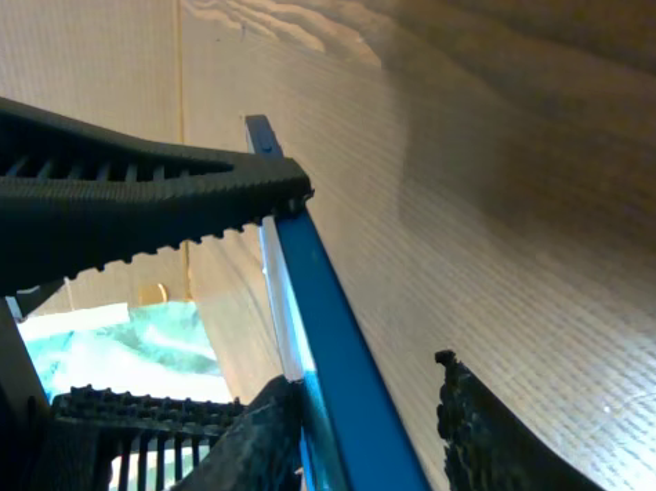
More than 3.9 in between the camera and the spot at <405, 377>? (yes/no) yes
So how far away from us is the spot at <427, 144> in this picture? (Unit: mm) 177 mm
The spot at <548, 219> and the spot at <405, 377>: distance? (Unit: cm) 11.2 cm
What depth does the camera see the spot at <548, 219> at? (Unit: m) 0.131 m
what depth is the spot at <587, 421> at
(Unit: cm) 12.6 cm
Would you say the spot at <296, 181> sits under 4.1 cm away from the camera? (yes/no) no
